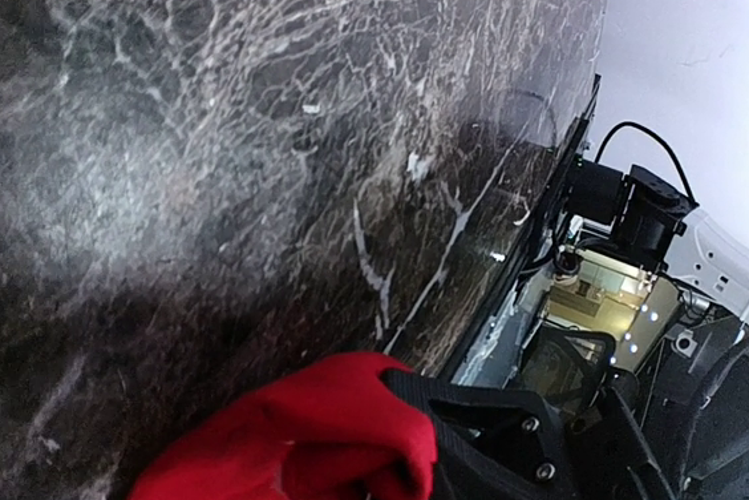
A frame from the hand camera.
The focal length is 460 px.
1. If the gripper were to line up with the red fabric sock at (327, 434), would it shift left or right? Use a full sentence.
To reach the red fabric sock at (327, 434), the hand has to go left.
